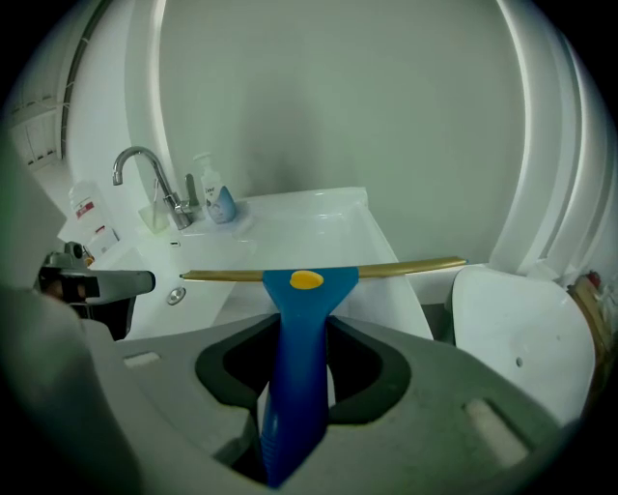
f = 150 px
Q1. Where along the depth axis is the handle at x=294, y=368, counting from the camera?
A1. around 0.069 m

Q2. For my depth test, please say which of the point at x=375, y=178 and the point at x=331, y=292 is the farther object.
A2. the point at x=375, y=178

Q3. Is the point at x=290, y=188 more distant from the camera than 0.23 m?
A3. yes

Q4. Which is the more faraway one, the point at x=392, y=219 or the point at x=393, y=173?
A4. the point at x=392, y=219

Q5. depth of the point at x=365, y=141
A5. around 0.339 m

Q6. What's the distance to the point at x=179, y=254 from the camera position?
A6. around 0.345 m

